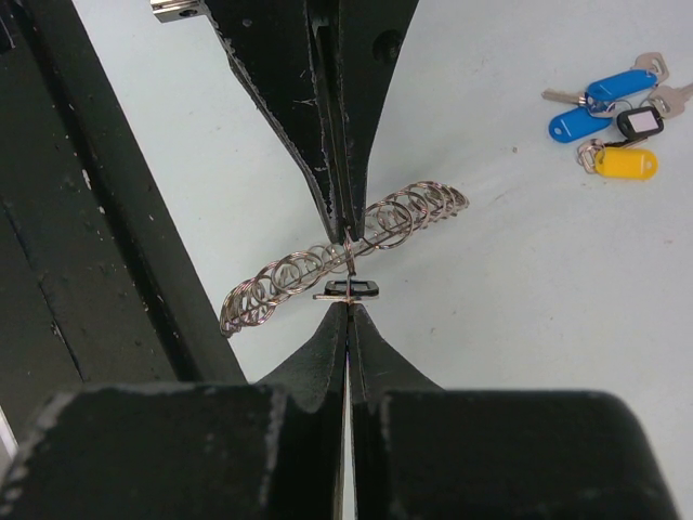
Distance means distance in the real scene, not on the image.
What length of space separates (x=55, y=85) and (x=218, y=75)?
0.120 meters

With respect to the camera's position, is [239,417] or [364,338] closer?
[239,417]

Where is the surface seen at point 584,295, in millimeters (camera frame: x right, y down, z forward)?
(170, 24, 307)

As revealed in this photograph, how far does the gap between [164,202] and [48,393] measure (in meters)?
0.156

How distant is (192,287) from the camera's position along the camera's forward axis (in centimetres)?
30.5

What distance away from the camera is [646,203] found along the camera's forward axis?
31.0cm

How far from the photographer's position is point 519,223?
307 millimetres

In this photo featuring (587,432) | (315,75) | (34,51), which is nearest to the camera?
(587,432)

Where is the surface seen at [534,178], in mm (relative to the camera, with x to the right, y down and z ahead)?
(134, -62, 308)

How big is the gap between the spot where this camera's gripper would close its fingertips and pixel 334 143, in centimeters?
5.8

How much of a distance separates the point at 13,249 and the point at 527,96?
0.385 m

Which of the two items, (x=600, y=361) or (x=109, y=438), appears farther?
(x=600, y=361)

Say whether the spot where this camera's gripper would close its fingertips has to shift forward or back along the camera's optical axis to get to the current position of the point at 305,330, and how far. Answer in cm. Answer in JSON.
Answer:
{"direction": "forward", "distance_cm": 15.2}

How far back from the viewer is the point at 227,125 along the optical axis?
30.4 centimetres

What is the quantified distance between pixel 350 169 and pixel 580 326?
0.828ft

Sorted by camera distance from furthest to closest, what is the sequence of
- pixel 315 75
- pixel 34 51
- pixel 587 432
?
1. pixel 34 51
2. pixel 315 75
3. pixel 587 432

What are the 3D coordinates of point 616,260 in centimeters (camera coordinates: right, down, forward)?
(19.5, -0.2, 30.8)

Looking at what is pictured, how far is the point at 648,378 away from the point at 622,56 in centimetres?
23.9

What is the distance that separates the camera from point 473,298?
0.305 m

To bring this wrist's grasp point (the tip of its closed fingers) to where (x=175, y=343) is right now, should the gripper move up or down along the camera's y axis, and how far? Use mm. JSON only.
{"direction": "down", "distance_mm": 42}

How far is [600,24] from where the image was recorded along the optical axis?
313mm

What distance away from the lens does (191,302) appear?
1.002 ft

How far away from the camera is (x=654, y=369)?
1.005ft

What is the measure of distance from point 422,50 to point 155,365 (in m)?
0.298

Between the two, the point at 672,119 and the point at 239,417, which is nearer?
the point at 239,417

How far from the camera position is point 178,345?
307 mm

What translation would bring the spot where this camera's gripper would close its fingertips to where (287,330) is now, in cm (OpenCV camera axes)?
(-4.4, 3.2, 15.2)
